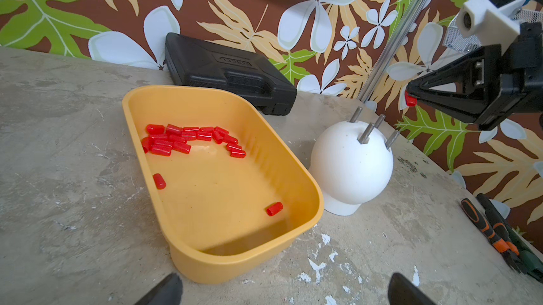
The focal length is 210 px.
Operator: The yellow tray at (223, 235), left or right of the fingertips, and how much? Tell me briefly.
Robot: It's 7.0 cm to the left.
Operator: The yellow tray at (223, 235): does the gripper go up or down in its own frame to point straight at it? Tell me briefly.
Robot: Go down.
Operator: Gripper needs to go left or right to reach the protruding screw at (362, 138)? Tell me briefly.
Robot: It's right for the protruding screw at (362, 138).
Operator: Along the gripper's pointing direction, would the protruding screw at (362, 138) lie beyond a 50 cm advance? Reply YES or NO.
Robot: NO.
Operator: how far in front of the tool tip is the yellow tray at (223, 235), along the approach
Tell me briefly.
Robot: Approx. 11.3 cm.
